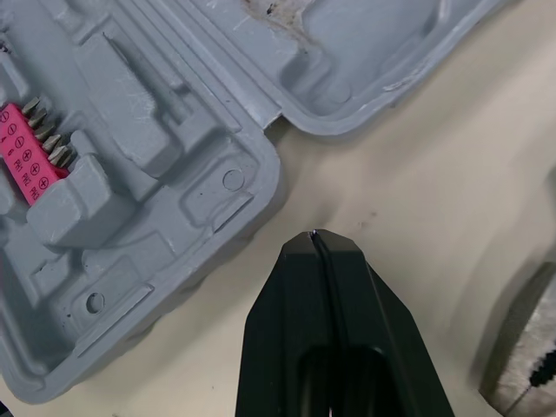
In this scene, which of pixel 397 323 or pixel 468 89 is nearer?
pixel 397 323

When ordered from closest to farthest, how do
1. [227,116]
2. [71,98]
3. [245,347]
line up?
[245,347] → [227,116] → [71,98]

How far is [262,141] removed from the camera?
10.7 cm

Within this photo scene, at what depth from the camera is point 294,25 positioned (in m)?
0.128

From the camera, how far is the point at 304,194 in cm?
12.3

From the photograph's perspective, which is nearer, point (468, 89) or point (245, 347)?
point (245, 347)

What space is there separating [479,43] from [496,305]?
0.088 m

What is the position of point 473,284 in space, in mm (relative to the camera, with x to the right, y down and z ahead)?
(60, 24, 103)

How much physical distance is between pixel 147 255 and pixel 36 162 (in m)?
0.064

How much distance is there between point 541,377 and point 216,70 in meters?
0.132

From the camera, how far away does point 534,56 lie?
0.111 metres

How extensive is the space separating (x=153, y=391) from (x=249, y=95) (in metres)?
0.111

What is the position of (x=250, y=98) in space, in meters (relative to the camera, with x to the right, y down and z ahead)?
(-0.010, -0.036, 0.112)

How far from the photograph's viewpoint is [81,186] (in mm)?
127

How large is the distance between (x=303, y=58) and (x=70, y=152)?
0.102 metres

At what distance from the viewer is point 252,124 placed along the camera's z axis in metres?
0.108

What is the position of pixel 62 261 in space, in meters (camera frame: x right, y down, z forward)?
(-0.083, 0.021, 0.126)

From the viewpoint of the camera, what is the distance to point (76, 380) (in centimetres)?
11.2

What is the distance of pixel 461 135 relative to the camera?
0.113m

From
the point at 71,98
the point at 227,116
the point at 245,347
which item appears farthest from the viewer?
the point at 71,98

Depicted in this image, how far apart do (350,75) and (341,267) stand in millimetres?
79

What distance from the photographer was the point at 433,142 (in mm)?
114

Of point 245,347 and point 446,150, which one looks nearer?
point 245,347
